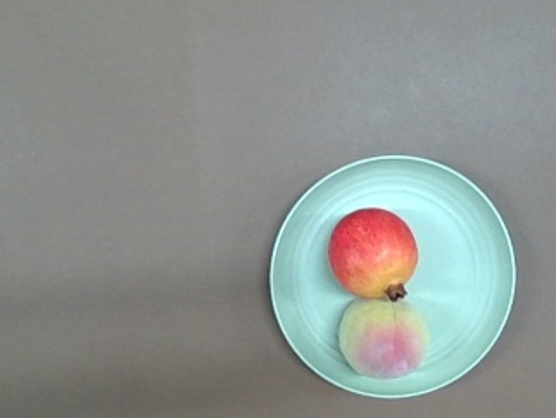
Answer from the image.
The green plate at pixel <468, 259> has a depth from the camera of 61.0 cm.
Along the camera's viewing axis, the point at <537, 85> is 59.9 cm out.
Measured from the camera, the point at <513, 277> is 58.9 cm away.
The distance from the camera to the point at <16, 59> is 64.0 cm.
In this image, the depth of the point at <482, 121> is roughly 60.6 cm.
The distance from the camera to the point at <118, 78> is 63.3 cm.
